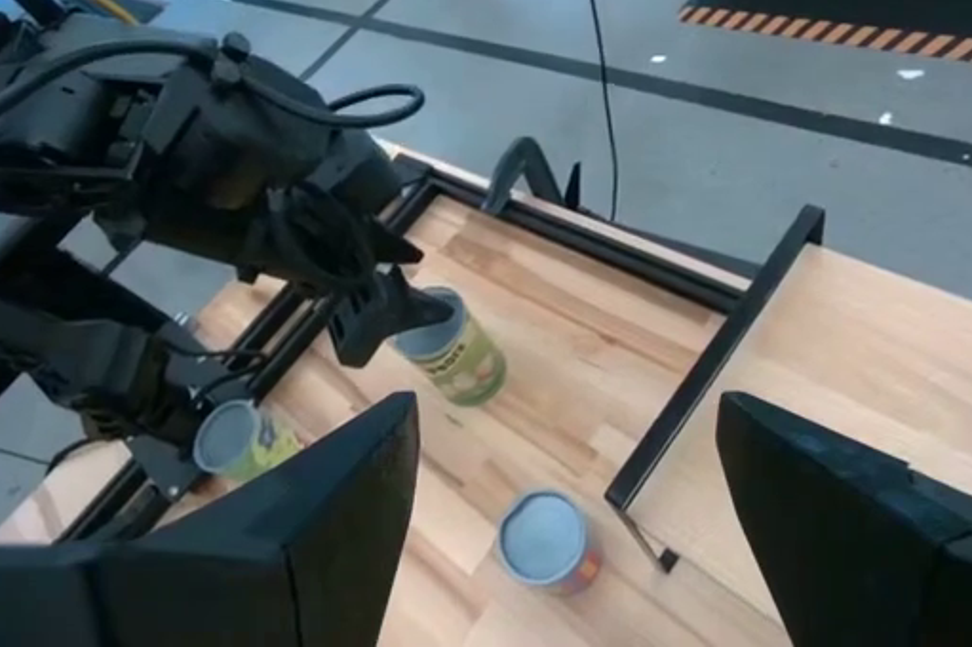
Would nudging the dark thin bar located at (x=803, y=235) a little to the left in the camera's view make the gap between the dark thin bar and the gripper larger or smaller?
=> smaller
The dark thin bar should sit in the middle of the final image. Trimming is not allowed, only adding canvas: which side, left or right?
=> right
